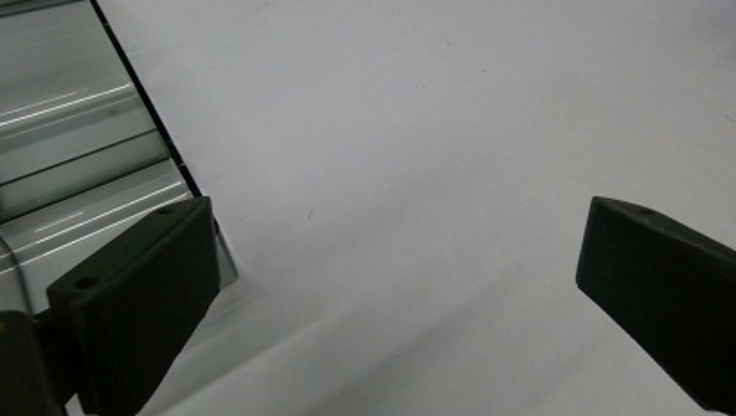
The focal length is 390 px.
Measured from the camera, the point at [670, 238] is 7 centimetres away.
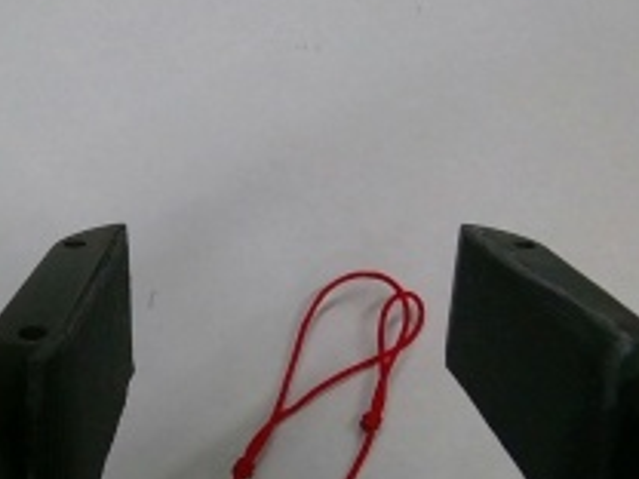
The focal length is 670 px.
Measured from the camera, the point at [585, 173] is 19 centimetres away.
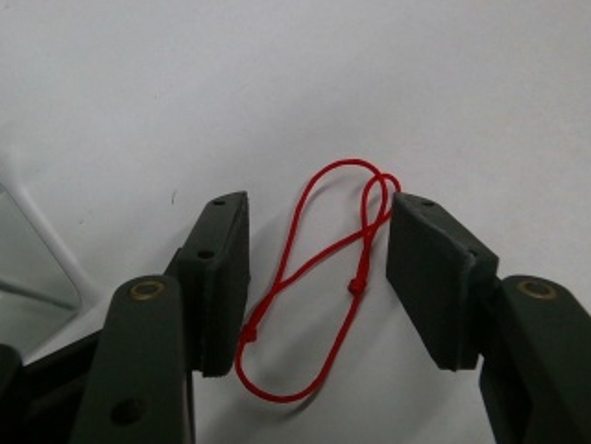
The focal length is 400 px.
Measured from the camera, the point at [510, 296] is 6 centimetres away.
